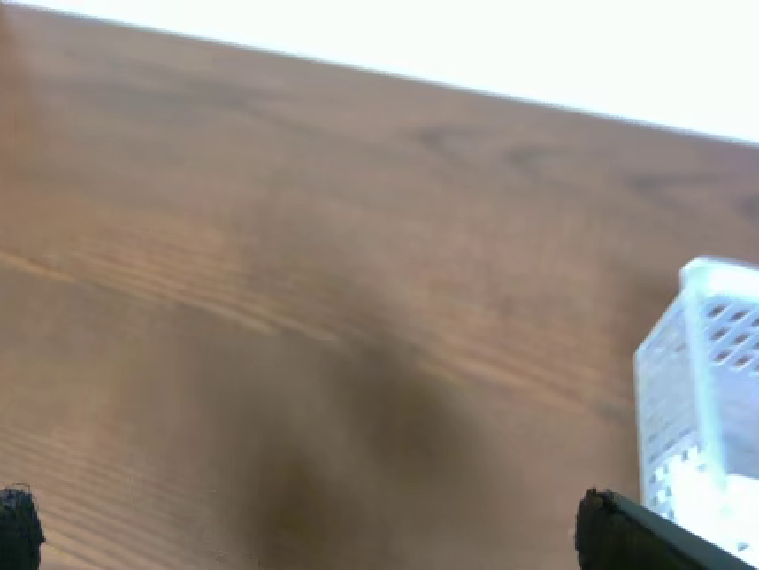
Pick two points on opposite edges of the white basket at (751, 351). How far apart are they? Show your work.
True size ≈ 16.5 cm
Edge pixels: (749, 266), (749, 547)
Size in the image = 547 − 266 = 281 px
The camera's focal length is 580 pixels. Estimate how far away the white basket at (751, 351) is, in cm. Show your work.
Depth = focal length × true size ÷ size in the image = 580 × 16.5 ÷ 281 = 34.1 cm
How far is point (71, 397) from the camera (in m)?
0.378
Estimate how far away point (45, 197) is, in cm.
48.2
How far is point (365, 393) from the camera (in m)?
0.386
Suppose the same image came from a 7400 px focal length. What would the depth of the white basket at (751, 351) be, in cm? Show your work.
Depth = focal length × true size ÷ size in the image = 7400 × 16.5 ÷ 281 = 434.5 cm
